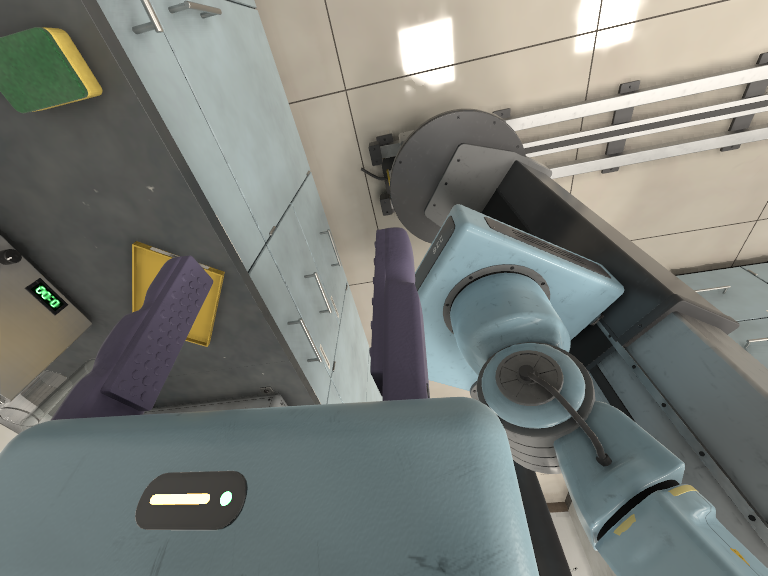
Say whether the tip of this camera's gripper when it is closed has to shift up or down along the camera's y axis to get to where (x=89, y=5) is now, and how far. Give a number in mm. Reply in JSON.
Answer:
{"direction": "up", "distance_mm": 294}

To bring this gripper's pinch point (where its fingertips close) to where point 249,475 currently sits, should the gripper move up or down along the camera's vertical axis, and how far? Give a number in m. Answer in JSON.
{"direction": "down", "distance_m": 0.047}

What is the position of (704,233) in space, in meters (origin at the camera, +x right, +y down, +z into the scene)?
(1.409, -0.240, 1.386)

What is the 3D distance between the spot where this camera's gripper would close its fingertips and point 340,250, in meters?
1.350

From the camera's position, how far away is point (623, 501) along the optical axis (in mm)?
246

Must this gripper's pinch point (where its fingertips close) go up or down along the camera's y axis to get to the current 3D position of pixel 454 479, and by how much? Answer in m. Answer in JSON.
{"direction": "down", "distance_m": 0.044}

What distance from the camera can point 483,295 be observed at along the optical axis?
0.437m

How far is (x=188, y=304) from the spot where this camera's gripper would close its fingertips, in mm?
75

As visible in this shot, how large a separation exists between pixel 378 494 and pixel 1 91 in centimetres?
59.5

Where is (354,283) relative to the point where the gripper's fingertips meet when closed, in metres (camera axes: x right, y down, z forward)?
(-0.144, -0.007, 1.440)

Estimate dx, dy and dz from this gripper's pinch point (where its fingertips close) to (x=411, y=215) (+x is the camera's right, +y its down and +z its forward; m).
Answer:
(0.096, -0.231, 0.954)

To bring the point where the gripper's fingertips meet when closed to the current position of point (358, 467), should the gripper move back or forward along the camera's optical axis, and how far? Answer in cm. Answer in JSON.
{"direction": "back", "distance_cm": 6.7}

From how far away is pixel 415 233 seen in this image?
1113 mm

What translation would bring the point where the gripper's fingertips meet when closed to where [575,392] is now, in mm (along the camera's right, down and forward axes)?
(190, 118, 191)

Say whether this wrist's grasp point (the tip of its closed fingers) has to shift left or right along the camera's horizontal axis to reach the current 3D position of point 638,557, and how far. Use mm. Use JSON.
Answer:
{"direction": "right", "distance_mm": 185}

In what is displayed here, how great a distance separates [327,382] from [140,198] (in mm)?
685

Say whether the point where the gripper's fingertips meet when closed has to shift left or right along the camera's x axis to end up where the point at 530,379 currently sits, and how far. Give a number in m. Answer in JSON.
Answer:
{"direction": "right", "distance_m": 0.154}

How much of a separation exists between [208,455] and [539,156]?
4.588ft

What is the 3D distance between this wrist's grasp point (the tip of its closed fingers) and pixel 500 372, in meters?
0.291

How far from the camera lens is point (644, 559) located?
224 mm
